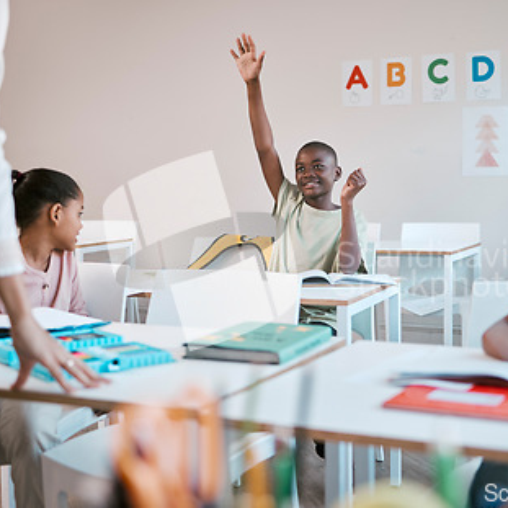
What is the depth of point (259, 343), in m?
1.519
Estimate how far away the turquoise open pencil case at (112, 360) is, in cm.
144.3
